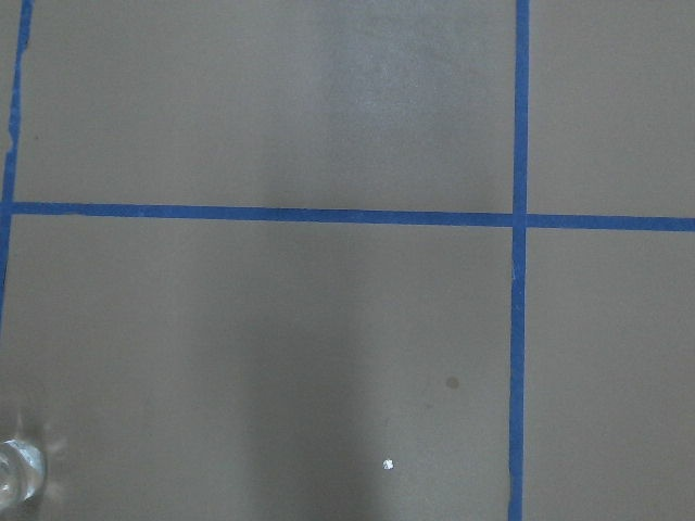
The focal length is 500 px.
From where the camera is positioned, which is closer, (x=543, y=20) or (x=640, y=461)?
(x=640, y=461)

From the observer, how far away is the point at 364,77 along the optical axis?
1.279 feet

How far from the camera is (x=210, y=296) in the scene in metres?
0.385

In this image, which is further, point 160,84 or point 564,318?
point 160,84

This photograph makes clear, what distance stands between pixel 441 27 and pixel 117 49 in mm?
259

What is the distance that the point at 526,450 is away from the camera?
362 mm

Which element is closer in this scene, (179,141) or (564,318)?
(564,318)

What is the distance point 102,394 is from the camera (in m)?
0.385

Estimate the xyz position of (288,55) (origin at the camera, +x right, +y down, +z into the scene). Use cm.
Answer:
(-4.8, -16.0, 39.5)

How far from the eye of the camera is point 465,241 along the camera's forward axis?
376mm

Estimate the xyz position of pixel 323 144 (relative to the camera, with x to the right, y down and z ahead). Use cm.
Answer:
(-2.0, -8.8, 38.8)

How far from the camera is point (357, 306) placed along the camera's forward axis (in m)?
0.378

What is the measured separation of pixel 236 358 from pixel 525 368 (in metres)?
0.214

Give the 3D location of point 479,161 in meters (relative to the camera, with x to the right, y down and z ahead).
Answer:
(0.099, -0.074, 0.380)

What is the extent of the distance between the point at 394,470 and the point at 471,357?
0.100 m

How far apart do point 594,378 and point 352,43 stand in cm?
31.0

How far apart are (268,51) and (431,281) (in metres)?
0.221

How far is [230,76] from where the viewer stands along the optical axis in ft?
1.302

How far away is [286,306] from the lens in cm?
38.1

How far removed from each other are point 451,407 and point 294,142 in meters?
0.232

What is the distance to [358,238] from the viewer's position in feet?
1.251
